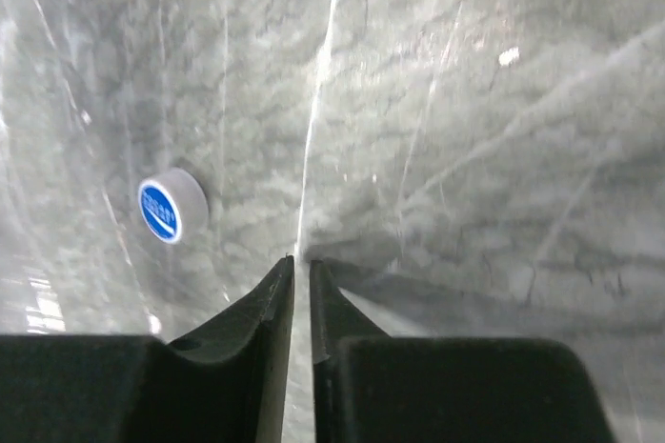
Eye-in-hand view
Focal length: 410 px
left or right from the gripper to the white cap = left
forward reach from the gripper tips to the white cap (centimetres) = 2.9
